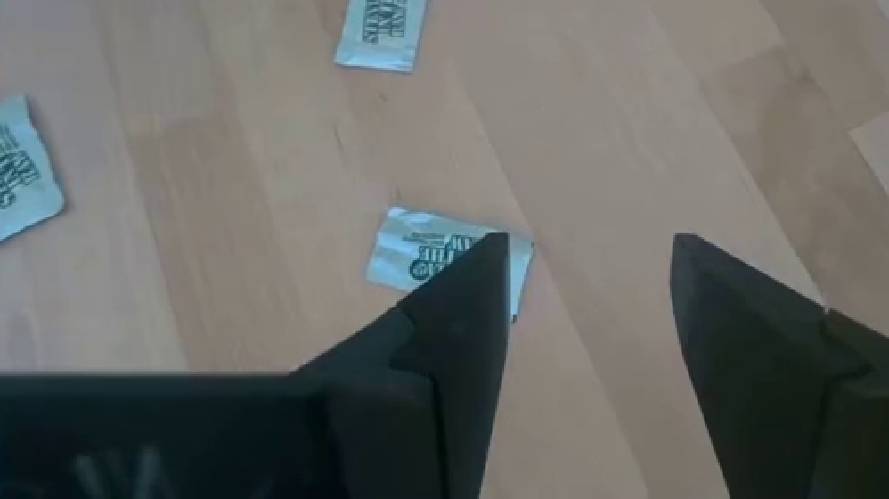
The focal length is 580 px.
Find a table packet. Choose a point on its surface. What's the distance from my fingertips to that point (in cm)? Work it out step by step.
Where the fingertips would meet: at (587, 276), depth ≈ 10.9 cm
Table packet: at (378, 45), depth ≈ 25.9 cm
Ahead = object depth - fingertip depth = 25.9 - 10.9 = 15.0 cm
Right of the fingertips ≈ -7.9 cm
Down from the fingertips ≈ -7.8 cm
Total distance = √(ahead² + right² + down²) = √(15.0² + (-7.9)² + (-7.8)²) = 18.7 cm
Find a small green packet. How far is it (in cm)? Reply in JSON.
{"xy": [9, 188], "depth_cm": 23.5}
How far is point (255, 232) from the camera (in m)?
0.233
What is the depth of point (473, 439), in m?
0.084
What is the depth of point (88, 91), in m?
0.250
